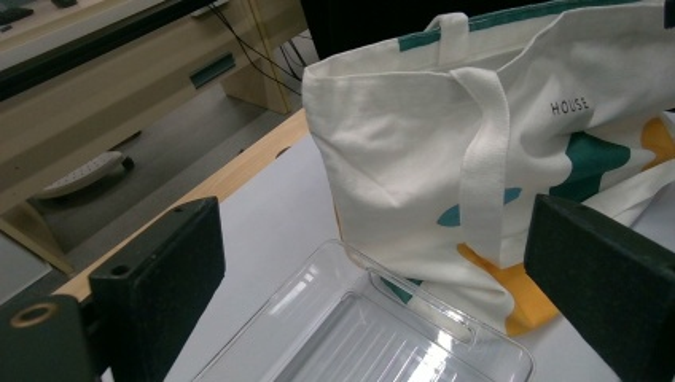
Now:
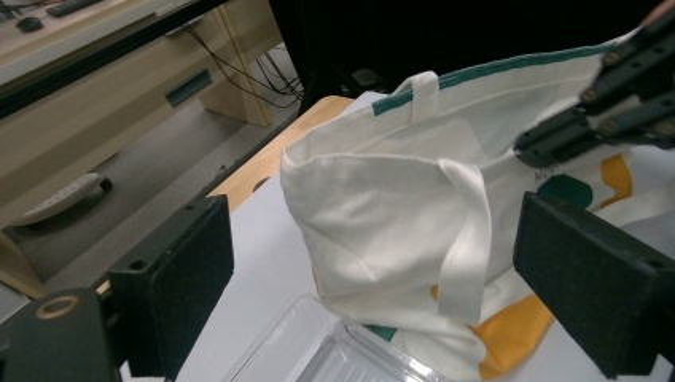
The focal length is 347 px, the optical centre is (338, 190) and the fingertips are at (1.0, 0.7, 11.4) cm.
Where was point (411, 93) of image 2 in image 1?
[439, 31]
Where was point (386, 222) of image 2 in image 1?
[405, 151]
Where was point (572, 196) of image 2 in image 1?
[608, 154]
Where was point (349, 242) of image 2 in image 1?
[369, 169]
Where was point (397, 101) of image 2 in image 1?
[424, 38]
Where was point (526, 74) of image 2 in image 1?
[563, 21]
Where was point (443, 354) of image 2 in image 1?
[469, 307]
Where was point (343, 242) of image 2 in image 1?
[363, 169]
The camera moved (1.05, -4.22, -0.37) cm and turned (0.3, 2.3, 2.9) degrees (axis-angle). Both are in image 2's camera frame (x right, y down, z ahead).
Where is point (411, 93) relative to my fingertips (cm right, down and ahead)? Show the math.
In image 1: (439, 31)
Lens distortion: small
With the camera's turn undone = (439, 31) rotated by (-0.3, -2.3, -2.9) degrees = (416, 30)
Shift in y = 30 - 93 = -63 px
Pixels from centre = 30 - 190 = -160 px
Depth = (focal length * move down - pixels from centre * move ahead) / shift = (347 * (-4.22) - (-160) * (-0.37)) / (-63) = (-1464.34 - 59.2) / (-63) = -1523.54 / (-63) = 24.2 cm
Right of the camera = (x - centre x) * depth / focal length = (411 - 338) * 24.2 / 347 = 5.1 cm
Down from the camera = (y - centre y) * depth / focal length = (93 - 190) * 24.2 / 347 = -6.8 cm
From the fingertips = (right, down, depth) - fingertips = (5.1, -6.8, 24.2) - (1.0, 0.7, 11.4) = (4.1, -7.5, 12.8) cm
Is that point where the fingertips would close? no
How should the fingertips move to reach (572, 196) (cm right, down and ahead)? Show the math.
In image 1: (608, 154)
Lens distortion: small
With the camera's turn undone = (608, 154) rotated by (-0.3, -2.3, -2.9) degrees = (584, 144)
Shift in y = 144 - 196 = -52 px
Pixels from centre = 144 - 190 = -46 px
Depth = (focal length * move down - pixels from centre * move ahead) / shift = (347 * (-4.22) - (-46) * (-0.37)) / (-52) = (-1464.34 - 17.02) / (-52) = -1481.36 / (-52) = 28.5 cm
Right of the camera: about 19.4 cm
Down from the camera: about 0.5 cm
From the fingertips = (right, down, depth) - fingertips = (19.4, 0.5, 28.5) - (1.0, 0.7, 11.4) = (18.4, -0.2, 17.1) cm
Is that point where the fingertips would close? no
